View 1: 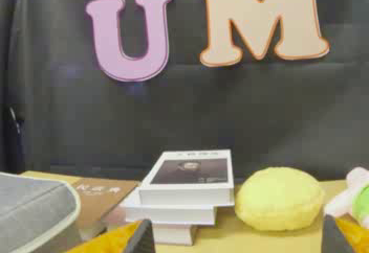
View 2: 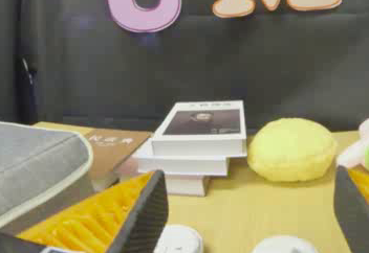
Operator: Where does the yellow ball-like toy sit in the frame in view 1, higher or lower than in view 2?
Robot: lower
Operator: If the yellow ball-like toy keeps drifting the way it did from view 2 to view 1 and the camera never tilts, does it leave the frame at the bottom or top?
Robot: bottom
